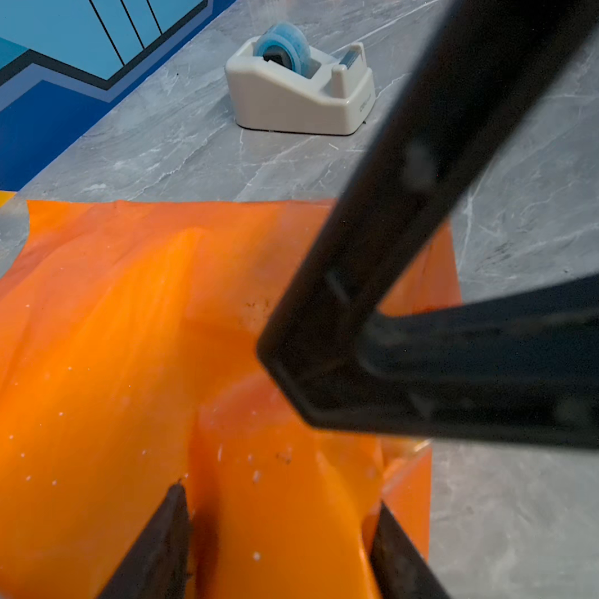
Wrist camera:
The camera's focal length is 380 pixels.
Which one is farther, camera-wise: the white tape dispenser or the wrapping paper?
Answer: The white tape dispenser.
